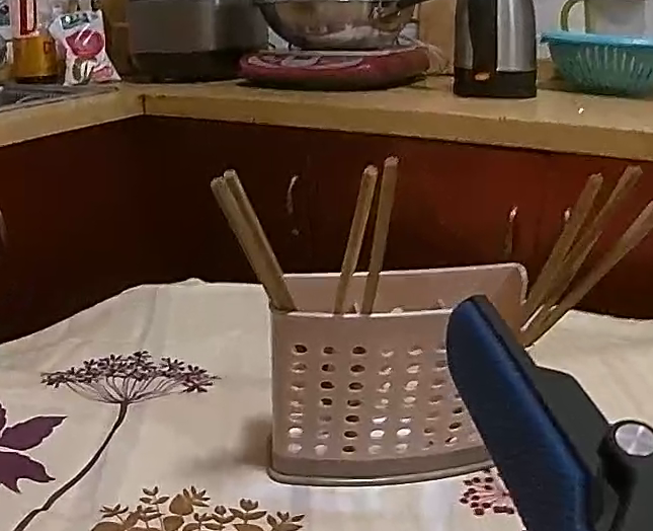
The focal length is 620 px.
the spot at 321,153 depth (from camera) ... 37.7 inches.
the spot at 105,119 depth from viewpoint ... 39.6 inches.
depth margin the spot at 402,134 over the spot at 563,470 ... 31.1 inches.
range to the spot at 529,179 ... 32.4 inches.
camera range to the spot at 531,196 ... 32.7 inches.
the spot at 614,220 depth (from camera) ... 31.2 inches.
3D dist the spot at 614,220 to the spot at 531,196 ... 4.9 inches.
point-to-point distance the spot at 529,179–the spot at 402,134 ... 7.7 inches.
